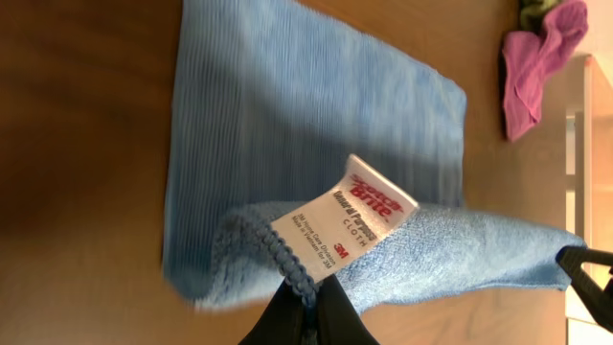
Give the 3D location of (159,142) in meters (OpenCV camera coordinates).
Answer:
(-0.068, -0.014, 0.141)

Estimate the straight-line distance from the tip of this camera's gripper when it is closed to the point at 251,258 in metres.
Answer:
0.050

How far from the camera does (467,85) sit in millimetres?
380

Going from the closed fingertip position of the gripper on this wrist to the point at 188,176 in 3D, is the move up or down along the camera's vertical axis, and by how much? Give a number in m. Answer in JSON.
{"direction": "up", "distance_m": 0.032}

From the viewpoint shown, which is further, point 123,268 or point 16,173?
point 123,268

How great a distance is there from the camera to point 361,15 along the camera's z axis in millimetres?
239

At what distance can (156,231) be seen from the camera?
141 mm

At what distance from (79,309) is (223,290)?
2.18 inches

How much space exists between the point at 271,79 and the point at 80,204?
4.48 inches

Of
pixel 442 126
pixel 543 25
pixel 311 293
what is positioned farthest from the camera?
pixel 543 25

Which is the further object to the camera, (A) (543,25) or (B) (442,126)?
(A) (543,25)

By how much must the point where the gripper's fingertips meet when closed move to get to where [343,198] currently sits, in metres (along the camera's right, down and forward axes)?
(0.012, -0.025, 0.006)

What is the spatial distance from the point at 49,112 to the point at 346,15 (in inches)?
7.53

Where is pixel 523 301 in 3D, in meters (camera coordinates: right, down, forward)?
(0.369, 0.221, 0.530)

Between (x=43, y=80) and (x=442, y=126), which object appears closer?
(x=43, y=80)

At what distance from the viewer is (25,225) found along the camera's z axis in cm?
11.1

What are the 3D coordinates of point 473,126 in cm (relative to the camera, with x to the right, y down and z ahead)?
(20.8, -5.9, 39.1)

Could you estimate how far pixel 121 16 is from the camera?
0.130 meters

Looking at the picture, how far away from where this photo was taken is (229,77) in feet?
0.539

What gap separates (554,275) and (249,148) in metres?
0.265

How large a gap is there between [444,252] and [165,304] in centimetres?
15.6

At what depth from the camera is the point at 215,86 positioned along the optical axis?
0.159 meters

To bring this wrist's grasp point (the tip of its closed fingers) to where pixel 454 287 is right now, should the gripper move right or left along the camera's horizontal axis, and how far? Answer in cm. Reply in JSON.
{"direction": "right", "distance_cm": 10.2}

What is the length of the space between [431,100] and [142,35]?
25.1 cm

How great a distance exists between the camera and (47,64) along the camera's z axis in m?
0.114

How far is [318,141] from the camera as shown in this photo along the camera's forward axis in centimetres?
20.7

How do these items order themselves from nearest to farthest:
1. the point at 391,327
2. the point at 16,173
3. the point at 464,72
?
1. the point at 16,173
2. the point at 391,327
3. the point at 464,72
